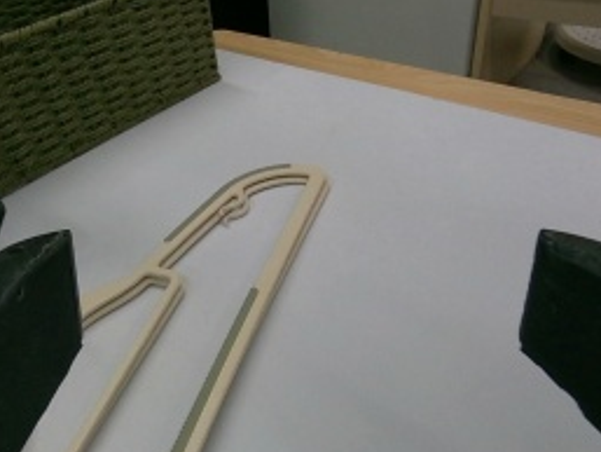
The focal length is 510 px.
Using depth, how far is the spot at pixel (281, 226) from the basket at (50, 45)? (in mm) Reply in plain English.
The segment joining the spot at pixel (281, 226) and the basket at (50, 45) has a length of 243 millimetres.

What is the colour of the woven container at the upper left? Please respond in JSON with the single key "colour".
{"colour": "green"}

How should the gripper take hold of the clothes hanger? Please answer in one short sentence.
It should close gently across one of the hanger's slim bars and lift it slowly.

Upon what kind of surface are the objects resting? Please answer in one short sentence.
The objects are resting on a flat white surface with a wooden edge.

